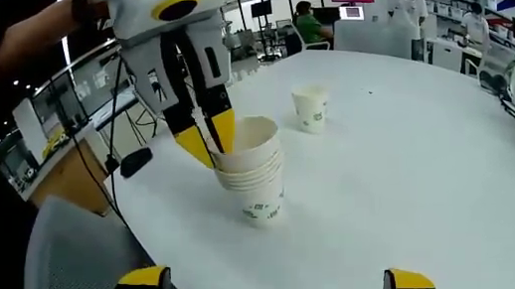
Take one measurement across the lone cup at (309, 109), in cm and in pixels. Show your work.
Real span: about 5.6 cm
Edges: (295, 109), (326, 109)
Span in pixels = 326 - 295 = 31 px
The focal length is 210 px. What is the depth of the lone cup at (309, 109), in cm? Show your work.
Depth = focal length * real span / span in pixels = 210 * 5.6 / 31 = 37.9 cm
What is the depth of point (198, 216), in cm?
29.2
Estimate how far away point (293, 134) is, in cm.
41.0
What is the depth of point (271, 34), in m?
4.30
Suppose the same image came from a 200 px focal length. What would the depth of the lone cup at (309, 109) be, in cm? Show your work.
Depth = focal length * real span / span in pixels = 200 * 5.6 / 31 = 36.1 cm
